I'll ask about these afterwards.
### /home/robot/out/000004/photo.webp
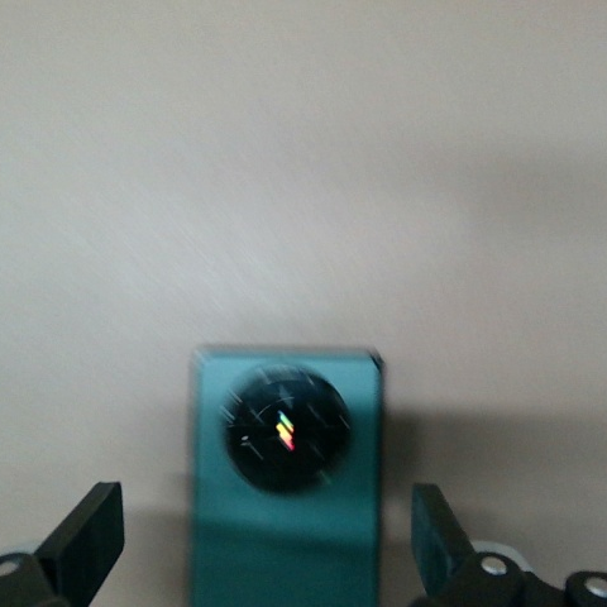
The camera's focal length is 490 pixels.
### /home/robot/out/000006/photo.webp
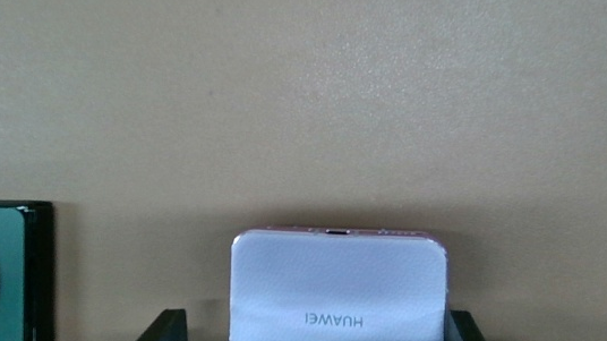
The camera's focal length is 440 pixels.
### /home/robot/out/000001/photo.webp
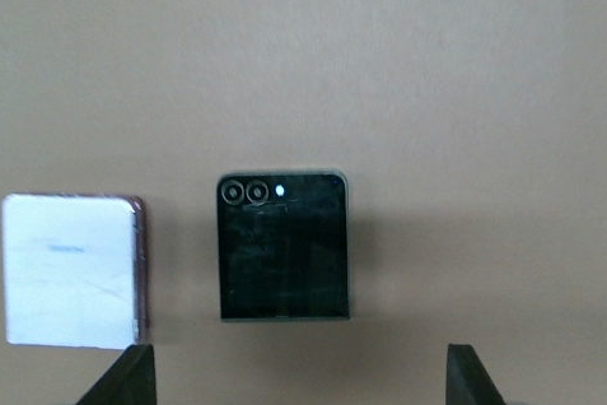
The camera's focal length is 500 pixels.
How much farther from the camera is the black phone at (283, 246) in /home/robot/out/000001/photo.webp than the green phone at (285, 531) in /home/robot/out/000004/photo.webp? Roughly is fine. 88 millimetres
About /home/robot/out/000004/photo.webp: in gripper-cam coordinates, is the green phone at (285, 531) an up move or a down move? down
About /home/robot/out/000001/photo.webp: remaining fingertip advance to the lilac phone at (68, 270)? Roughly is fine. 105 millimetres
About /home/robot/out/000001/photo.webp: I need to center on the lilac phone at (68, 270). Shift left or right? left
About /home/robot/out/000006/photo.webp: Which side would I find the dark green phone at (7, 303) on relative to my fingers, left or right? left
